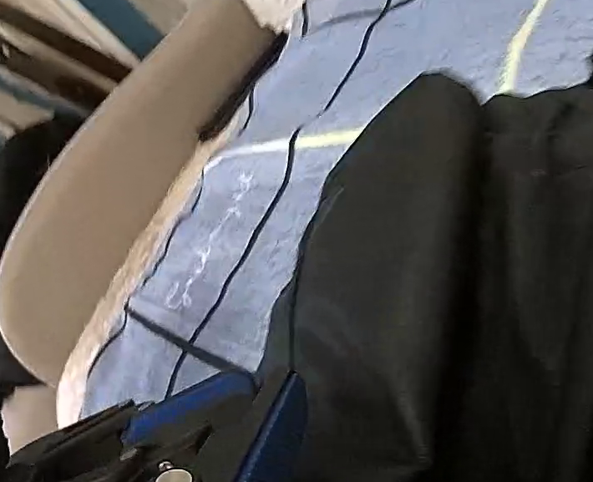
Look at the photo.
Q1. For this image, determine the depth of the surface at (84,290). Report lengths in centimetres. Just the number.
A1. 60.3

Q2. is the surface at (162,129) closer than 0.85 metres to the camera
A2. yep

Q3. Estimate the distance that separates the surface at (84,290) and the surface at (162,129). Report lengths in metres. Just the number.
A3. 0.224

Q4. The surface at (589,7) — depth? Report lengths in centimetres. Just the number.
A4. 22.3

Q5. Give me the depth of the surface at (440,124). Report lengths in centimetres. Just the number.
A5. 14.1

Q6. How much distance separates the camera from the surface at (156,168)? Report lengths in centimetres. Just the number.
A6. 64.6

